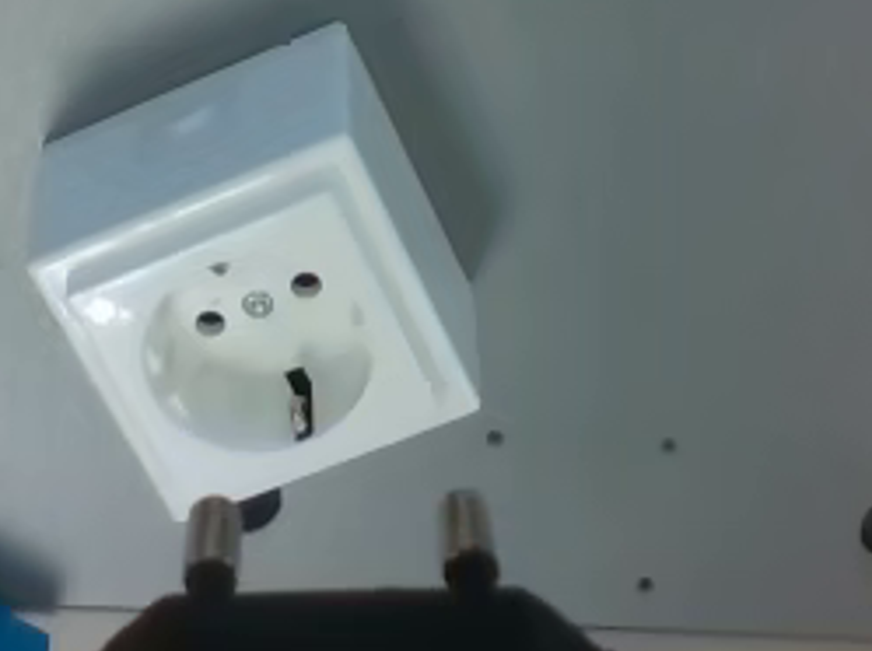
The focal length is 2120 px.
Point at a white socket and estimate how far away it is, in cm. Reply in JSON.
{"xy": [246, 274], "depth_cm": 37.6}
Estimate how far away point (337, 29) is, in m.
0.39
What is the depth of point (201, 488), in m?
0.38
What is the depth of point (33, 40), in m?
0.39
